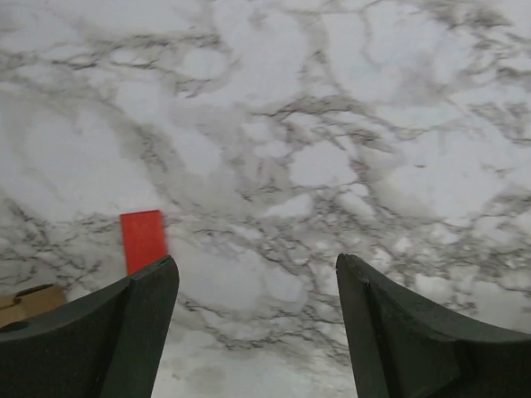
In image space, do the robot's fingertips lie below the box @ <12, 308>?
no
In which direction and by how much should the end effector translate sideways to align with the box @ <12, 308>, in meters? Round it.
left: 0.14 m
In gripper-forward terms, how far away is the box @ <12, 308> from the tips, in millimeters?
8 mm
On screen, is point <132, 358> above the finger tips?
no
